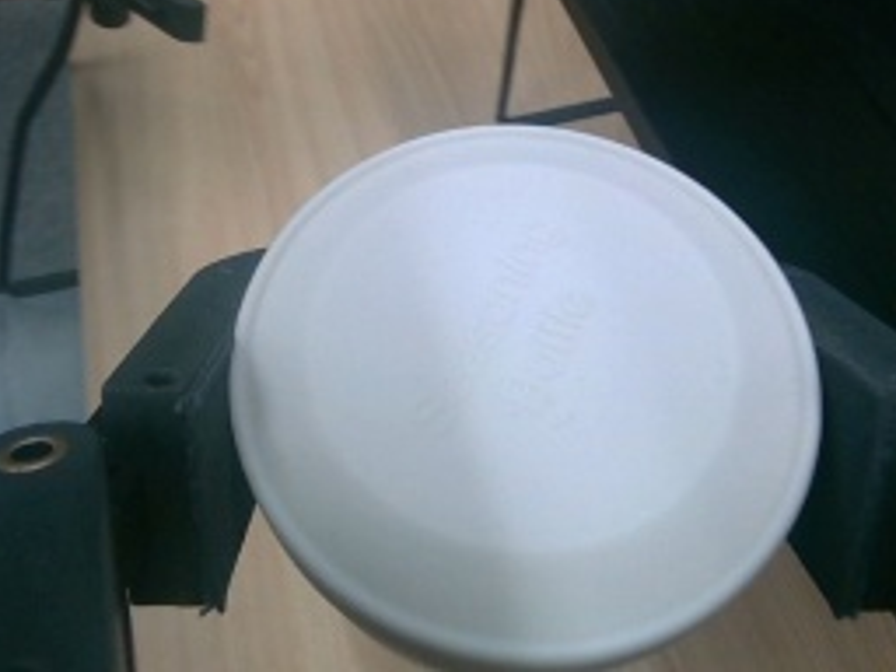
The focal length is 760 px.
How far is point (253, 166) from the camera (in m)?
0.569
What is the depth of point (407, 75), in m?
0.620
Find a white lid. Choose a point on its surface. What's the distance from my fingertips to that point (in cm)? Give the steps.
Where the fingertips would meet: at (488, 310), depth: about 11.2 cm
White lid: at (526, 376), depth: about 8.8 cm
Ahead = object depth - fingertip depth = 8.8 - 11.2 = -2.4 cm
Right of the fingertips: about 0.2 cm
Down from the fingertips: about 0.6 cm
Total distance = sqrt(ahead^2 + right^2 + down^2) = sqrt((-2.4)^2 + 0.2^2 + 0.6^2) = 2.5 cm
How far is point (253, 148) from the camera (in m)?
0.578
